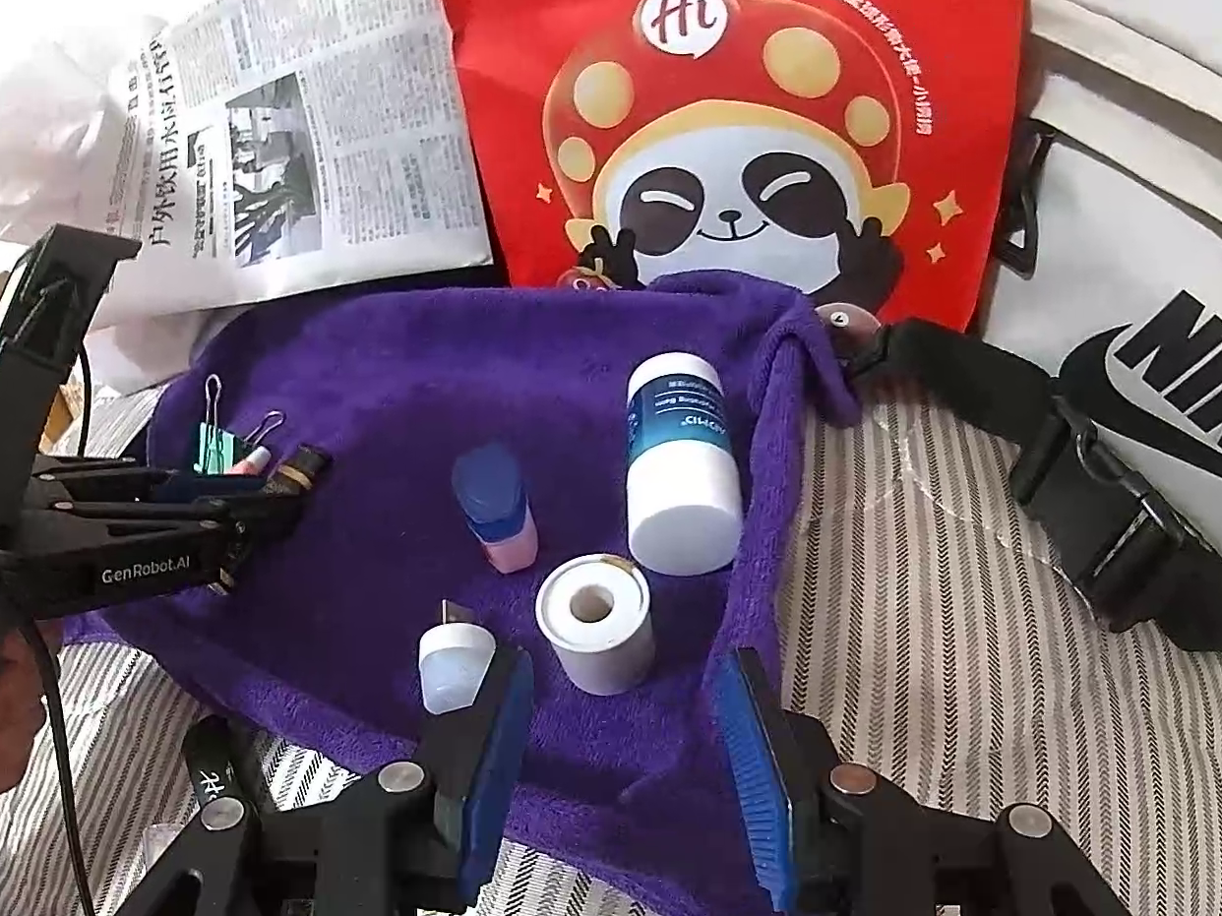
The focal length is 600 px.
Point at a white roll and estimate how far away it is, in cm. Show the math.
Pixel: (594, 601)
Endpoints: (588, 554), (601, 695)
Size in pixels = sqrt((601 - 588)^2 + (695 - 554)^2) = 142 px
Actual size ≈ 3.9 cm
Distance from the camera = focal length * actual size / size in pixels = 600 * 3.9 / 142 = 16.5 cm
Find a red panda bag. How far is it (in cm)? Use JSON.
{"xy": [753, 59], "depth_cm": 17.2}
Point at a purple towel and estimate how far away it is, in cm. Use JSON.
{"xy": [393, 383], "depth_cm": 28.3}
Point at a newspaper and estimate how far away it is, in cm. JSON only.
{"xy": [294, 148], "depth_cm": 23.9}
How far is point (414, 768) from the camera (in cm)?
7.8
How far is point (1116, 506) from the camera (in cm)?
14.8
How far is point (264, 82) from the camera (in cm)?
21.2
